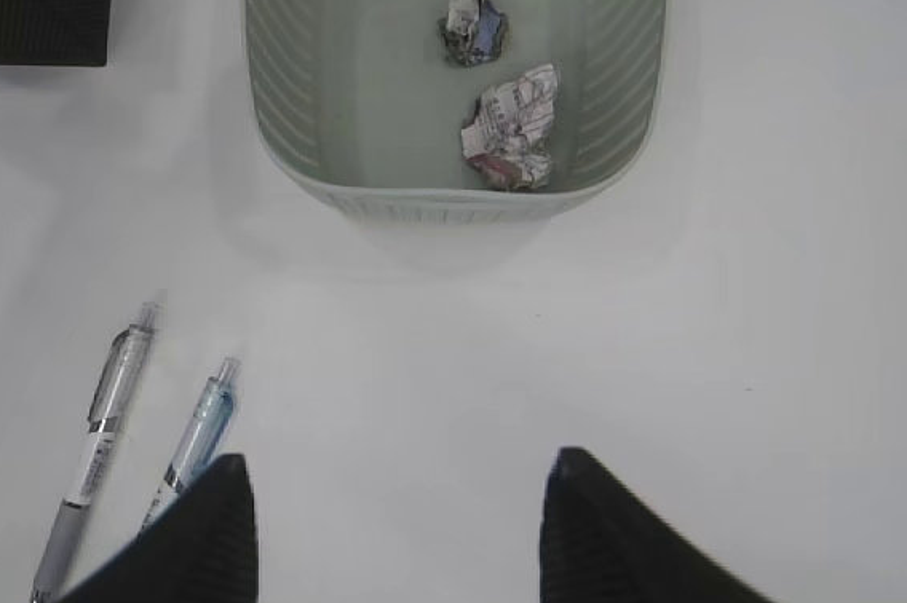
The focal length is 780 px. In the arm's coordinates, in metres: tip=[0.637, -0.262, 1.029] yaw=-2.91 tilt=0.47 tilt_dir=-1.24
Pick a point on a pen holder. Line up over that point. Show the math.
Pen holder: pixel (16, 11)
Where the gripper would land: (410, 386)
Error right in the image ≈ -0.167 m
Error up in the image ≈ 0.163 m
Image right, in the arm's axes = (cos(yaw), sin(yaw)) = (cos(-2.91), sin(-2.91)) = (-0.973, -0.230)
Image up, in the arm's axes = (-sin(yaw), cos(yaw)) = (0.230, -0.973)
Move = error right × image right + error up × image up = -0.167 × (-0.973, -0.230) + 0.163 × (0.230, -0.973) = (0.200, -0.120) m
Target = tip + move = (0.637, -0.262) + (0.200, -0.120) = (0.837, -0.382) m
Distance to move = √(0.200² + (-0.120)²) = 0.233 m
Lined up before the move (within 0.02 m)? 0.233 ≥ 0.02, so no
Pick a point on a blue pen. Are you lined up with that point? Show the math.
Blue pen: pixel (214, 410)
Where the gripper would land: (410, 386)
Error right in the image ≈ -0.090 m
Error up in the image ≈ -0.010 m
Image right, in the arm's axes = (cos(yaw), sin(yaw)) = (cos(-2.91), sin(-2.91)) = (-0.973, -0.230)
Image up, in the arm's axes = (-sin(yaw), cos(yaw)) = (0.230, -0.973)
Move = error right × image right + error up × image up = -0.090 × (-0.973, -0.230) + (-0.010) × (0.230, -0.973) = (0.085, 0.030) m
Target = tip + move = (0.637, -0.262) + (0.085, 0.030) = (0.722, -0.232) m
Distance to move = √(0.085² + 0.030²) = 0.090 m
Lined up (within 0.02 m)? 0.090 ≥ 0.02, so no
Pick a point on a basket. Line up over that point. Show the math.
Basket: pixel (360, 101)
Where the gripper would land: (410, 386)
Error right in the image ≈ -0.025 m
Error up in the image ≈ 0.139 m
Image right, in the arm's axes = (cos(yaw), sin(yaw)) = (cos(-2.91), sin(-2.91)) = (-0.973, -0.230)
Image up, in the arm's axes = (-sin(yaw), cos(yaw)) = (0.230, -0.973)
Move = error right × image right + error up × image up = -0.025 × (-0.973, -0.230) + 0.139 × (0.230, -0.973) = (0.056, -0.129) m
Target = tip + move = (0.637, -0.262) + (0.056, -0.129) = (0.693, -0.391) m
Distance to move = √(0.056² + (-0.129)²) = 0.141 m
Lined up before the move (within 0.02 m)? 0.141 ≥ 0.02, so no
